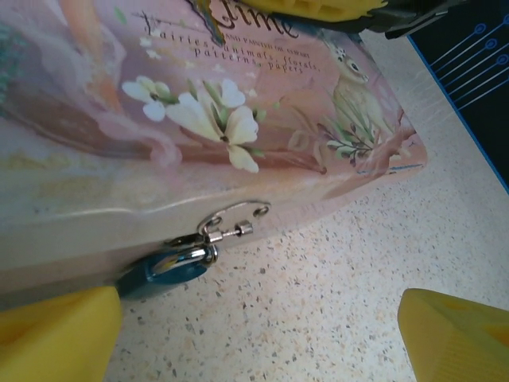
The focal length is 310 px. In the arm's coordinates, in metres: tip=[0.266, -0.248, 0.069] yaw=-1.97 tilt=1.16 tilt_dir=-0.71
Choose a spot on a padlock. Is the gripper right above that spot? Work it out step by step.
Padlock: pixel (171, 267)
Going straight down, the gripper lands at: (181, 330)
Gap right in the picture ≈ -0.025 m
Gap up in the picture ≈ 0.010 m
Picture right, in the arm's axes = (cos(yaw), sin(yaw)) = (cos(-1.97), sin(-1.97)) = (-0.389, -0.921)
Picture up, in the arm's axes = (-sin(yaw), cos(yaw)) = (0.921, -0.389)
Move = gap right * picture right + gap up * picture up = -0.025 * (-0.389, -0.921) + 0.010 * (0.921, -0.389) = (0.019, 0.019) m
Target = tip + move = (0.266, -0.248) + (0.019, 0.019) = (0.285, -0.229) m
Distance to move = sqrt(0.019^2 + 0.019^2) = 0.027 m
Lined up (within 0.02 m)? 0.027 >= 0.02, so no
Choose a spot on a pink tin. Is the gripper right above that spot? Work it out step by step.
Pink tin: pixel (238, 95)
Going straight down, the gripper lands at: (181, 330)
Gap right in the picture ≈ -0.025 m, after correcting for the viewing angle (in raw pixels, the point is right of the landing spot)
Gap up in the picture ≈ 0.051 m
Picture right, in the arm's axes = (cos(yaw), sin(yaw)) = (cos(-1.97), sin(-1.97)) = (-0.389, -0.921)
Picture up, in the arm's axes = (-sin(yaw), cos(yaw)) = (0.921, -0.389)
Move = gap right * picture right + gap up * picture up = -0.025 * (-0.389, -0.921) + 0.051 * (0.921, -0.389) = (0.057, 0.003) m
Target = tip + move = (0.266, -0.248) + (0.057, 0.003) = (0.323, -0.245) m
Distance to move = sqrt(0.057^2 + 0.003^2) = 0.057 m
Lined up (within 0.02 m)? 0.057 >= 0.02, so no
